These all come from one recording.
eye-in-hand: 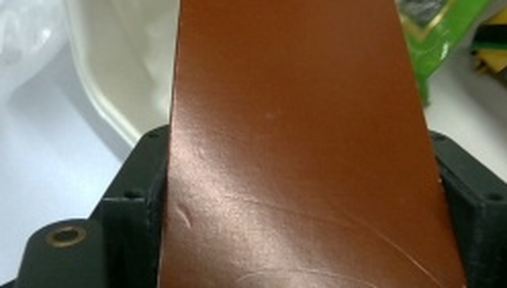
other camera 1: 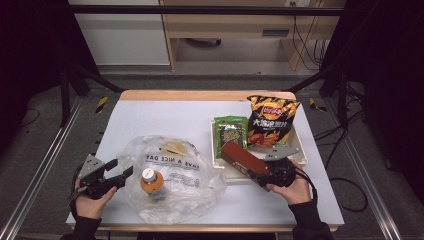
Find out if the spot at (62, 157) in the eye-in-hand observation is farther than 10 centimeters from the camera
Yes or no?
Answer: Yes
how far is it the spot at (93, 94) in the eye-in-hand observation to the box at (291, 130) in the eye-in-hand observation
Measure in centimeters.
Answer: 10.8 centimeters
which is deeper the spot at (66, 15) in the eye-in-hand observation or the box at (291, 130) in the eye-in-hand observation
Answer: The spot at (66, 15) in the eye-in-hand observation
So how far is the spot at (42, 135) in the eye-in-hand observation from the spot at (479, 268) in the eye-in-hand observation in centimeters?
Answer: 17.5 centimeters
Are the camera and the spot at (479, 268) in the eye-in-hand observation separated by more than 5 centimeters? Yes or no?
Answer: Yes
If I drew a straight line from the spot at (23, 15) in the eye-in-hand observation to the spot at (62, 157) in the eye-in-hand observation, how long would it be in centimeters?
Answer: 6.0 centimeters
